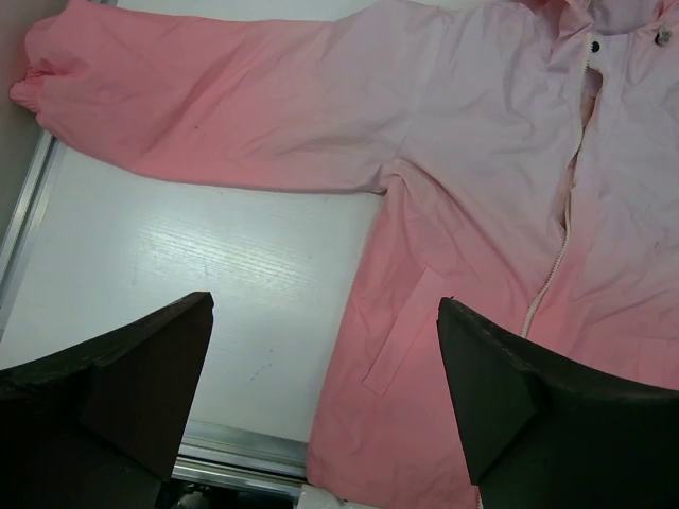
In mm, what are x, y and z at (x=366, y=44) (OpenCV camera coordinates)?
(31, -250, 482)

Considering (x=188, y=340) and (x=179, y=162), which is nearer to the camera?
(x=188, y=340)

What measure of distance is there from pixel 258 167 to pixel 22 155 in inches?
9.98

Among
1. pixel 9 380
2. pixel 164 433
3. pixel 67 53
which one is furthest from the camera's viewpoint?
pixel 67 53

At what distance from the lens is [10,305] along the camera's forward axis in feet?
1.392

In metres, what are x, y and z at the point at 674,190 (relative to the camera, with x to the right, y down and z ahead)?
(0.439, -0.089, 0.540)

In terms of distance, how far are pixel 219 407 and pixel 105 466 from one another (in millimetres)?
387

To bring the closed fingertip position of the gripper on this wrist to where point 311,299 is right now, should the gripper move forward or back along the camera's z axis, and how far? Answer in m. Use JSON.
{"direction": "forward", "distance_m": 0.320}

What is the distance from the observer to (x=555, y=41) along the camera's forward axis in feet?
1.718

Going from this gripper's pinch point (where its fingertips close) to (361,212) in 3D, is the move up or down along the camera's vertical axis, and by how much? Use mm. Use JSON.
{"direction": "up", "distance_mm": 70}

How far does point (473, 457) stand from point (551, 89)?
0.553m

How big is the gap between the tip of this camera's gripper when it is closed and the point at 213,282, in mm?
334

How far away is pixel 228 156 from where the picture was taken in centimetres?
46.5

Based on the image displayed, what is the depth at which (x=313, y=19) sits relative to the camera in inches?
19.95

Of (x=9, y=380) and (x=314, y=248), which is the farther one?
(x=314, y=248)

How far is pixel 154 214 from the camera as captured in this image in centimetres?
45.4

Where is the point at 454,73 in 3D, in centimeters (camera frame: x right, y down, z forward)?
(13.4, -21.6, 48.4)

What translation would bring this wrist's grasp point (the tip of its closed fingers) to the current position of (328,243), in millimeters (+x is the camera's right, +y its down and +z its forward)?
(-7, -34, 329)

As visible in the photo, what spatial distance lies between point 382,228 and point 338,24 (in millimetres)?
259

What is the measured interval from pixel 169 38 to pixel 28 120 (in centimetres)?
17.6

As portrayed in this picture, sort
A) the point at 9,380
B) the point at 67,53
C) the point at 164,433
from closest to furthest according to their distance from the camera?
the point at 9,380, the point at 164,433, the point at 67,53

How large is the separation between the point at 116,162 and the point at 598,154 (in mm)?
583

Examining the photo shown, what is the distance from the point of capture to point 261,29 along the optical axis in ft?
1.593

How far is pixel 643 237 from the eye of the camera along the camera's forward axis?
1.709 ft

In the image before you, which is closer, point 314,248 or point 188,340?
point 188,340

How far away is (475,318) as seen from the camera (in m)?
0.117

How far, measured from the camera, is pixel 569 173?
0.521 metres
